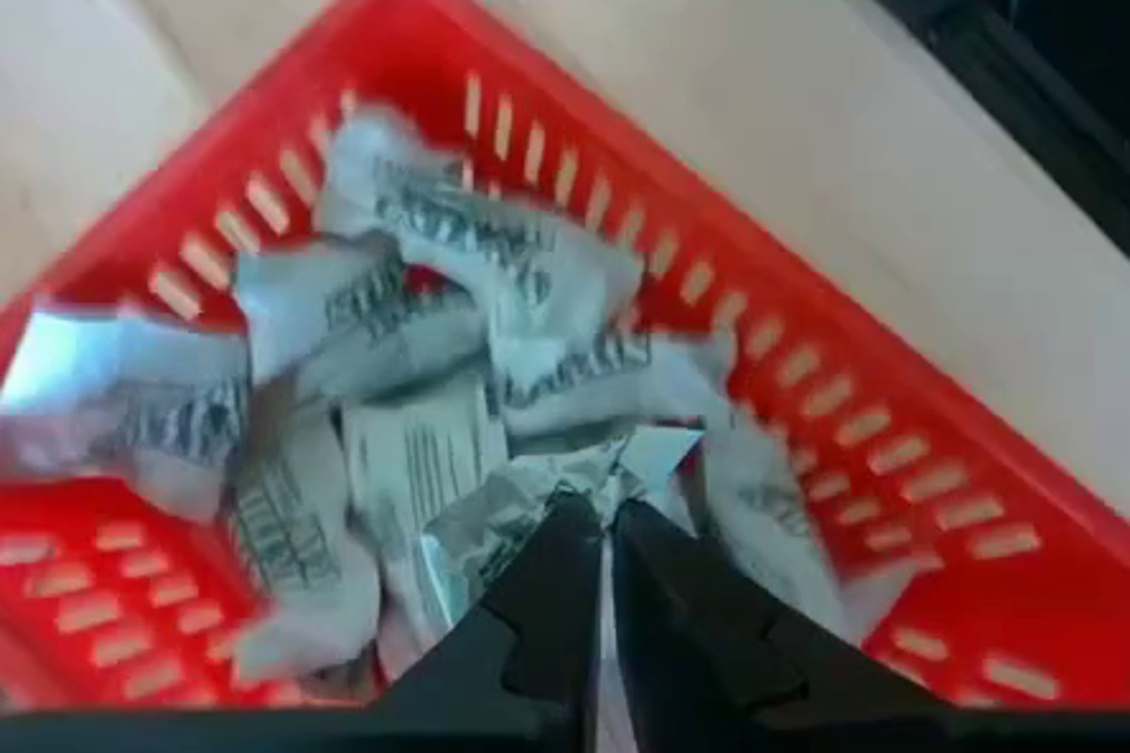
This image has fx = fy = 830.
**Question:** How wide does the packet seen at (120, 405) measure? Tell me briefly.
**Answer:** The estimated width of the packet seen at (120, 405) is 3.7 centimeters.

